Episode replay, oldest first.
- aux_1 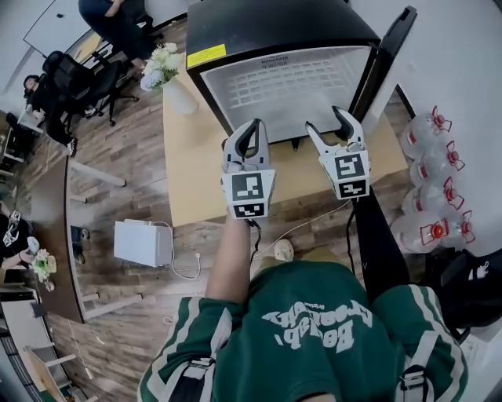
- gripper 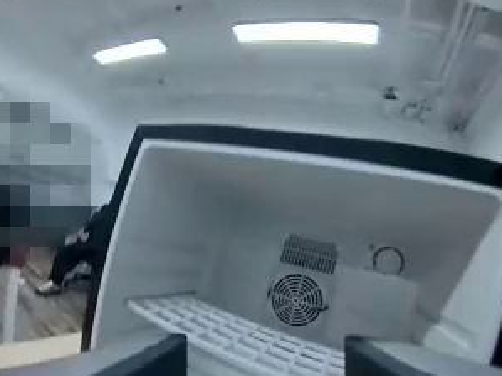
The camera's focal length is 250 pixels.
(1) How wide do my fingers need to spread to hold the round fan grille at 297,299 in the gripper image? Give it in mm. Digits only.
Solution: 83
